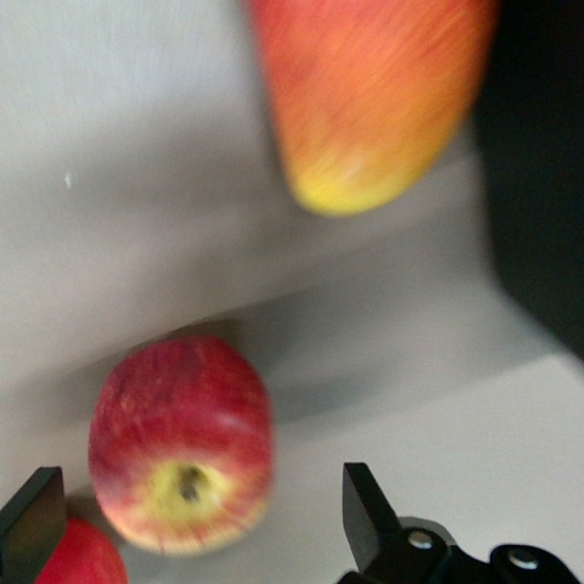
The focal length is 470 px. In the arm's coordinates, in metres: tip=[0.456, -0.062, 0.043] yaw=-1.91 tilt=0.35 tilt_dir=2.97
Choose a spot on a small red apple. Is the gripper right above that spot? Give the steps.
Small red apple: at (84, 559)
Spot straight below the gripper: (206, 475)
Offset right in the picture ~ -0.057 m
Offset up in the picture ~ -0.066 m
Picture right, in the arm's axes = (cos(yaw), sin(yaw)) = (cos(-1.91), sin(-1.91)) = (-0.333, -0.943)
Picture up, in the arm's axes = (-sin(yaw), cos(yaw)) = (0.943, -0.333)
Move = offset right * picture right + offset up * picture up = -0.057 * (-0.333, -0.943) + (-0.066) * (0.943, -0.333) = (-0.043, 0.076) m
New position = tip + move = (0.456, -0.062) + (-0.043, 0.076) = (0.413, 0.014) m
Length of the move = sqrt((-0.043)**2 + 0.076**2) = 0.087 m
Lined up (within 0.02 m)? 0.087 >= 0.02, so no
